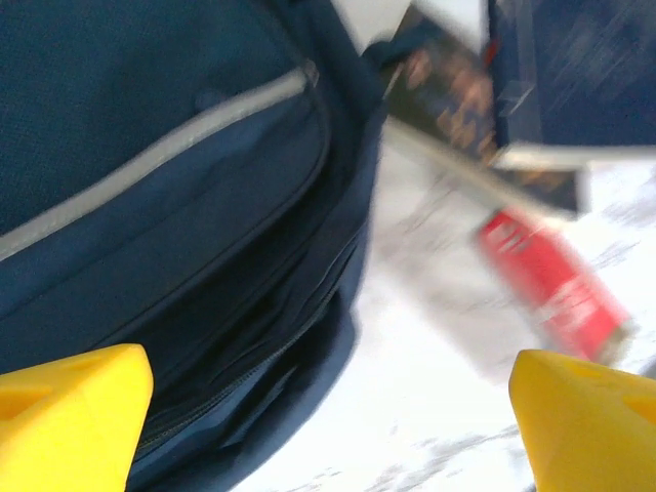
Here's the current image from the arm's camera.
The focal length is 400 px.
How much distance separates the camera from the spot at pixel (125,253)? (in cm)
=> 17.1 centimetres
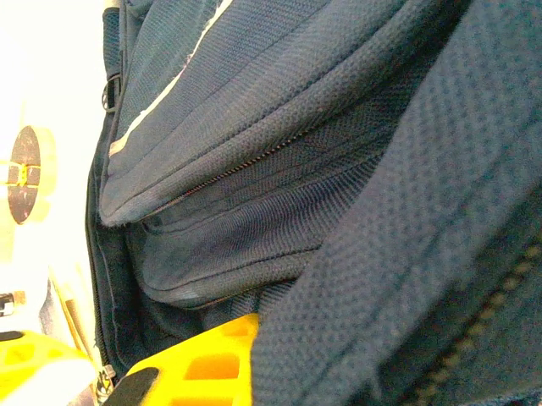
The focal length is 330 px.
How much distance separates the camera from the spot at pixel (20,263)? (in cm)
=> 55.2 centimetres
